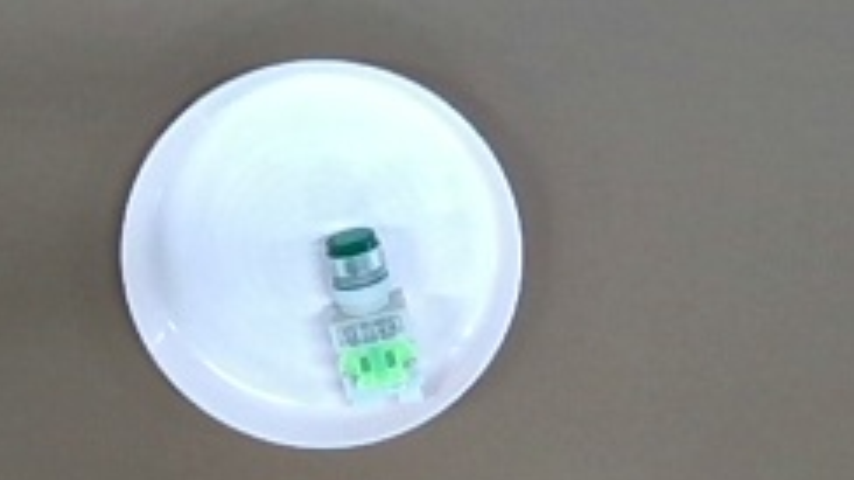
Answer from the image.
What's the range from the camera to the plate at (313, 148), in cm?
about 62.9 centimetres
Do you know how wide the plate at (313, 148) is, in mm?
about 183 millimetres
